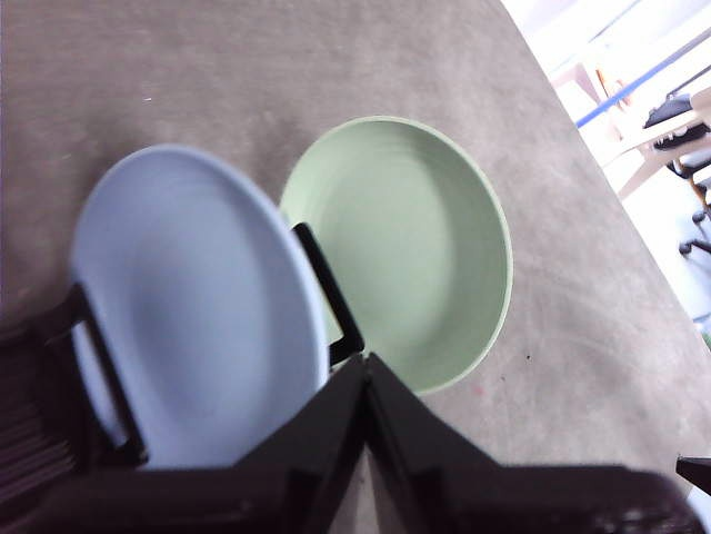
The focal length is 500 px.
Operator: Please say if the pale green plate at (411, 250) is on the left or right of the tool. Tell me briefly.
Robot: Going by the photo, right.
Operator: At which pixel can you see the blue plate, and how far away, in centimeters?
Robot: (190, 302), 30.1 cm
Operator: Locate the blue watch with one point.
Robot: This photo doesn't show any blue watch.
